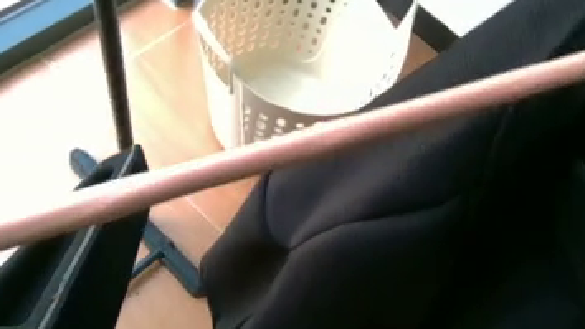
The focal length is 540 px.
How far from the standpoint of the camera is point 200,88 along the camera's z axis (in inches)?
53.50

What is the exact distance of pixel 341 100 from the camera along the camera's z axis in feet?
4.326

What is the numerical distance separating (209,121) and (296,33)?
0.299 meters

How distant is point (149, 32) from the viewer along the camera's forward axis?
141.5 cm

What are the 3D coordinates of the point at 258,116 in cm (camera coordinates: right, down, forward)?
(-6.1, -8.7, 99.3)

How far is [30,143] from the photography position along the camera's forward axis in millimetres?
1199

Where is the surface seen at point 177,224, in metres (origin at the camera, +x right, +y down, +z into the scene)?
(-0.245, 0.128, 1.162)

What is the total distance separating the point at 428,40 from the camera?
5.095ft

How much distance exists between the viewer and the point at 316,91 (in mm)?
1365

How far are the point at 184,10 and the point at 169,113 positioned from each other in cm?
33.2

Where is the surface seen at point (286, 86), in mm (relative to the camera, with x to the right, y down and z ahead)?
(-14, -194, 1363)

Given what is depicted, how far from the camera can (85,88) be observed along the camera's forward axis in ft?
4.237

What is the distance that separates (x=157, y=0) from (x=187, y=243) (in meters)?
0.701

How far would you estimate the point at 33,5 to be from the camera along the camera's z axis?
1.320 metres

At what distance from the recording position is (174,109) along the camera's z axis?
131.6 cm

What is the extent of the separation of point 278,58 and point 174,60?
26.6 cm
